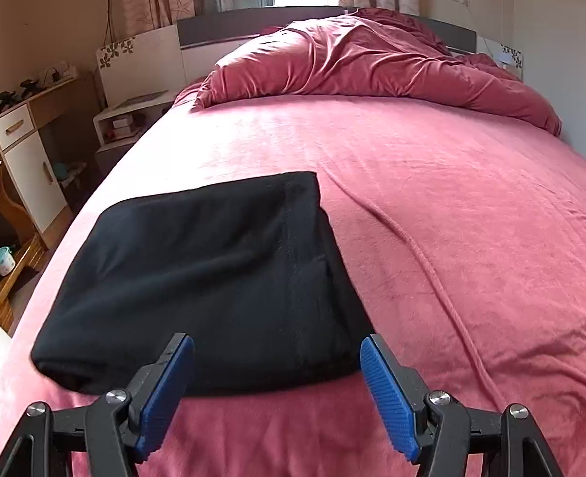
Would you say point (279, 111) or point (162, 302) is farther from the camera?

Point (279, 111)

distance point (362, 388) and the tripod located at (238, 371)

I can't spot any tripod.

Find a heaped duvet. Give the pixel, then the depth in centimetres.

(375, 62), 89.5 centimetres

